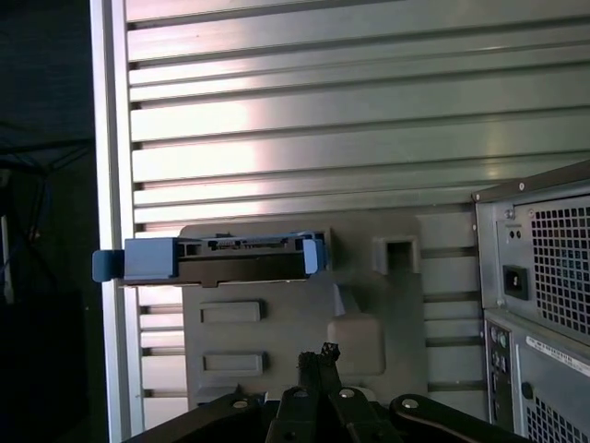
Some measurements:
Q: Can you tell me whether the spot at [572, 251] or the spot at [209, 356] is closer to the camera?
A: the spot at [572, 251]
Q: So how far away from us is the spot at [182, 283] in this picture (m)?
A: 0.187 m
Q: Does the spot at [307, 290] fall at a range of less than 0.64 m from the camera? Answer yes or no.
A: yes
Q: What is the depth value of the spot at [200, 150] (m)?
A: 0.347 m
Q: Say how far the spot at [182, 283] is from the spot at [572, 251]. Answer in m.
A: 0.225 m
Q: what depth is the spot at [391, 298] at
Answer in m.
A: 0.323 m
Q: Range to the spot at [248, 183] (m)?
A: 0.342 m
